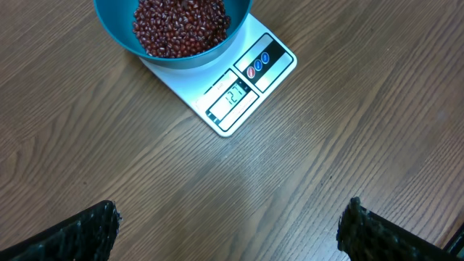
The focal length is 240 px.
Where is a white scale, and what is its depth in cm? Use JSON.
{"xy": [225, 87], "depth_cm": 31.3}
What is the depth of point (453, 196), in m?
0.318
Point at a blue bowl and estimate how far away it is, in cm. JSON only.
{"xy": [118, 17], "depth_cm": 26.9}
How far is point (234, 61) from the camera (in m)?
0.316
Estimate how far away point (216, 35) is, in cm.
29.3
